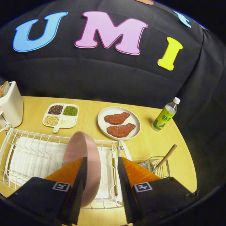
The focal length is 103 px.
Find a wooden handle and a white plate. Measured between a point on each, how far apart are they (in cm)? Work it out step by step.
Wooden handle: at (167, 155), depth ≈ 24.4 cm
White plate: at (134, 119), depth ≈ 47.7 cm
Offset in the image plane ≈ 12.5 cm
Depth offset = 47.7 − 24.4 = 23.3 cm
Total distance = √(offset in the image plane² + depth offset²) = √(12.5² + 23.3²) = 26.4 cm
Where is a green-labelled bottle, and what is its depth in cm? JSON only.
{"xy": [165, 115], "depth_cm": 39.7}
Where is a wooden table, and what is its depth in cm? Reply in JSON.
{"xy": [90, 106], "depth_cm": 52.2}
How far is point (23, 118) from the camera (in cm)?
38.1
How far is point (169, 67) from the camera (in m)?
0.518
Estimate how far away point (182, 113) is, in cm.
73.2
